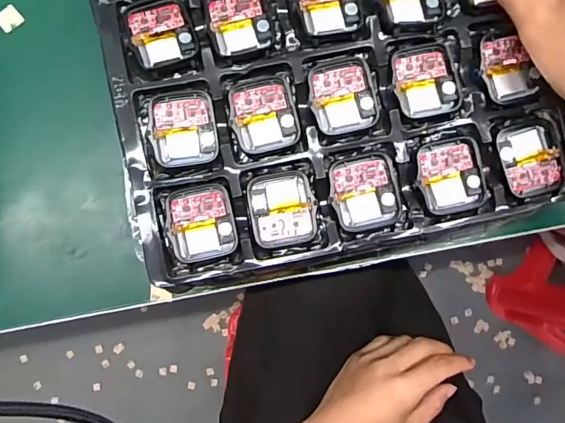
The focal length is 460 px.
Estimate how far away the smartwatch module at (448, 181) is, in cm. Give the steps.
Endpoints: (452, 140), (452, 214)
True size ≈ 4.3 cm
Size in the image = 214 - 140 = 74 px
Depth = focal length * true size / size in the image = 460 * 4.3 / 74 = 26.7 cm
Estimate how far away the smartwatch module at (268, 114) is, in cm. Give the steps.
Endpoints: (253, 79), (271, 151)
True size ≈ 4.3 cm
Size in the image = sqrt((271 - 253)^2 + (151 - 79)^2) = 74 px
Depth = focal length * true size / size in the image = 460 * 4.3 / 74 = 26.7 cm
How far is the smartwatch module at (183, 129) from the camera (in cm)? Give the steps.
Endpoints: (183, 93), (183, 166)
True size ≈ 4.2 cm
Size in the image = 166 - 93 = 73 px
Depth = focal length * true size / size in the image = 460 * 4.2 / 73 = 26.5 cm
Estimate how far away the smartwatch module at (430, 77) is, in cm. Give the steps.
Endpoints: (417, 48), (432, 116)
True size ≈ 4.1 cm
Size in the image = sqrt((432 - 417)^2 + (116 - 48)^2) = 70 px
Depth = focal length * true size / size in the image = 460 * 4.1 / 70 = 26.9 cm
